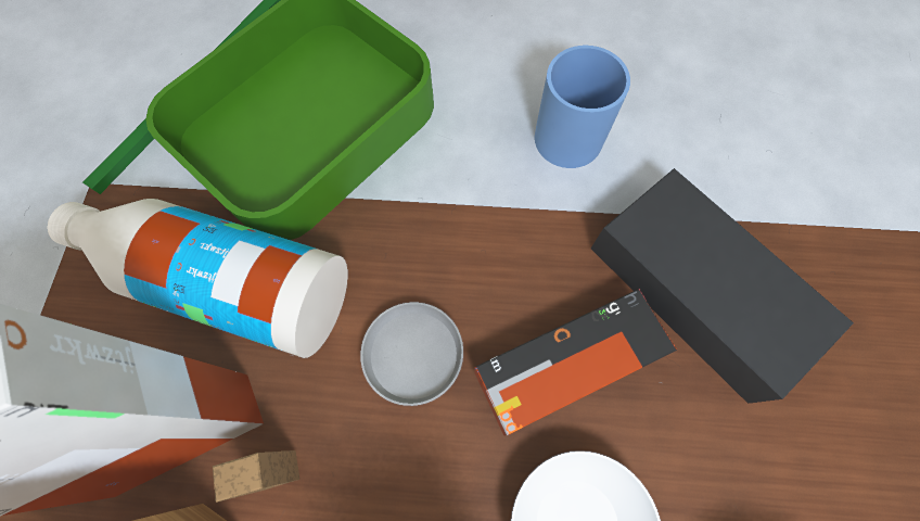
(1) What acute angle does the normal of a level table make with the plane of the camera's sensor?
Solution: approximately 70°
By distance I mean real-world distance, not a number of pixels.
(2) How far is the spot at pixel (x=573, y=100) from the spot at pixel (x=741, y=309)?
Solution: approximately 0.19 m
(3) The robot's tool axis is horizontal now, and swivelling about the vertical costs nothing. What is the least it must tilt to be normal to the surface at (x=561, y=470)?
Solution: approximately 39°
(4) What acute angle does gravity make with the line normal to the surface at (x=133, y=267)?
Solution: approximately 31°
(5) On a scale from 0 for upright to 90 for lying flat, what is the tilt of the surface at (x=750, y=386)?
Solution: approximately 0°
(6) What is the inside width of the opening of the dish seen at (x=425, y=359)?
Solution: approximately 0.06 m
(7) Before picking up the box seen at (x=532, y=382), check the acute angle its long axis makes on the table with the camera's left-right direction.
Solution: approximately 25°
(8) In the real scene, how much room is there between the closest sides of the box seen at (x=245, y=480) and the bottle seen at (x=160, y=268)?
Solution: approximately 0.05 m
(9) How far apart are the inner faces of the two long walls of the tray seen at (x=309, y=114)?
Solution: approximately 0.14 m
